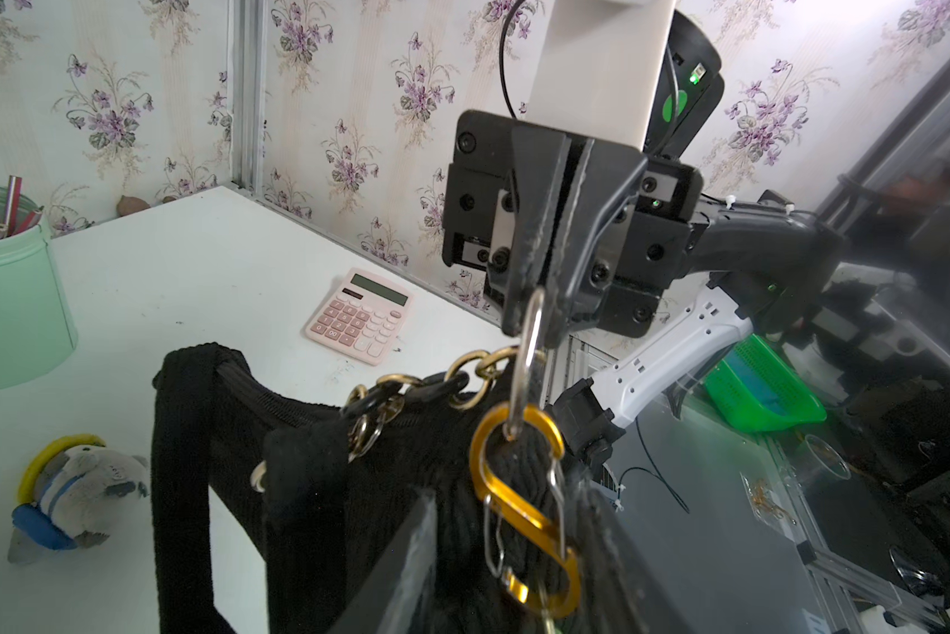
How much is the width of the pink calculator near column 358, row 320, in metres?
0.122 metres.
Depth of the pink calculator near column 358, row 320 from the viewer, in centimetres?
59.3 centimetres.
